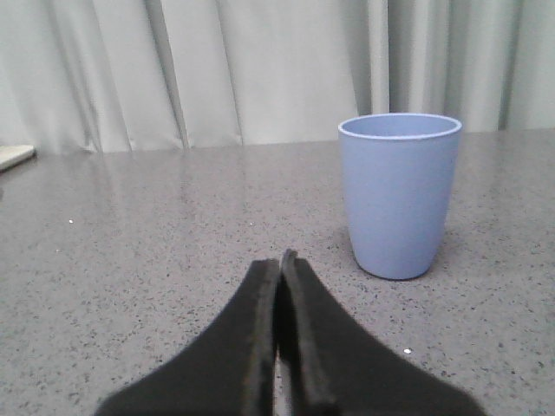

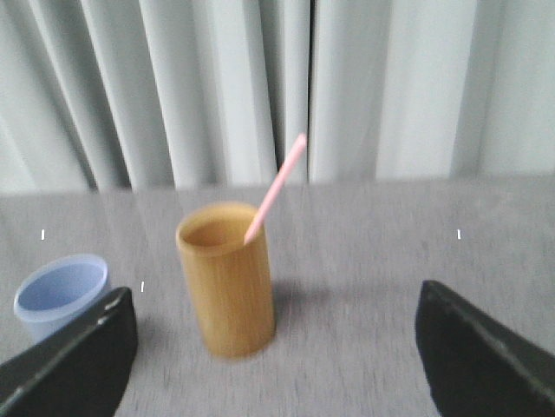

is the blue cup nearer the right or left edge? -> left
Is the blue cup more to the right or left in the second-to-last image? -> right
